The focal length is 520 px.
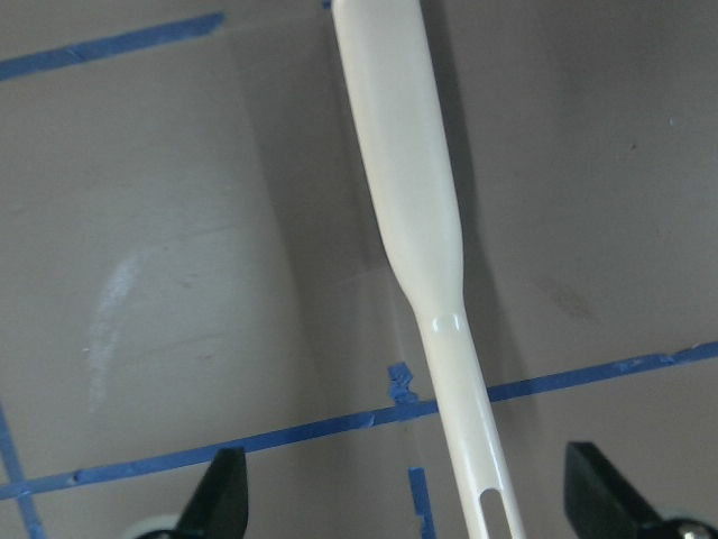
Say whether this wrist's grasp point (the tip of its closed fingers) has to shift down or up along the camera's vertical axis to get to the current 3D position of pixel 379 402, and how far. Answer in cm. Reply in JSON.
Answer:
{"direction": "down", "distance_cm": 2.2}

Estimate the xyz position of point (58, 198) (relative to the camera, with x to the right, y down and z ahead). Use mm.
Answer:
(-168, -41, 288)

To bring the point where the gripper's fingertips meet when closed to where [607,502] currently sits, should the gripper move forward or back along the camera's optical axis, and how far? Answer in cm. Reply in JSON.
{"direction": "back", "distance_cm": 4.0}

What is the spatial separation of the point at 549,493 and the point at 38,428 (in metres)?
0.317

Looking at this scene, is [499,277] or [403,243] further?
[499,277]

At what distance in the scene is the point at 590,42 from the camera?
279 millimetres

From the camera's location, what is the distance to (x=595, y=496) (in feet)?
0.414

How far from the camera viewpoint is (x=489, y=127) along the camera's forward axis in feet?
0.939

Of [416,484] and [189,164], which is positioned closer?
[189,164]

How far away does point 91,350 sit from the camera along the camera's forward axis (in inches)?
12.02

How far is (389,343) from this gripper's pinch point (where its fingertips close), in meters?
0.149

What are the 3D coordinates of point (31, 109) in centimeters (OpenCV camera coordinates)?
(-17.8, -8.7, 27.9)

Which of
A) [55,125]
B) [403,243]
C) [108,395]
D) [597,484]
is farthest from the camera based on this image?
[108,395]

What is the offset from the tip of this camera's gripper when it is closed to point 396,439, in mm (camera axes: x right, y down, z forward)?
(9, 46, 159)

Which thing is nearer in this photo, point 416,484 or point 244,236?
point 244,236

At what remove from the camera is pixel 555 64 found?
0.281 meters

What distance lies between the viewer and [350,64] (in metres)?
0.228

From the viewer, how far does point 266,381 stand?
311 mm

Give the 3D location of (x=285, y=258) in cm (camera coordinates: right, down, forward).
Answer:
(-4.4, -0.7, 29.7)

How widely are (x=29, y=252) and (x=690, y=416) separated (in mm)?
404

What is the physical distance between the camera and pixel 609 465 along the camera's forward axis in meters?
0.130

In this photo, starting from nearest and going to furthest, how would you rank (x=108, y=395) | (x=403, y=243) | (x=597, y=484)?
(x=597, y=484) < (x=403, y=243) < (x=108, y=395)

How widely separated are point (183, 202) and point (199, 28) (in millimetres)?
92

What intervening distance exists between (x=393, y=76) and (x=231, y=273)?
0.465 ft

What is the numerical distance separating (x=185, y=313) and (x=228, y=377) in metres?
0.046

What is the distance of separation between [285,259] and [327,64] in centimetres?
10.9

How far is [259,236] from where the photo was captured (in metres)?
0.294
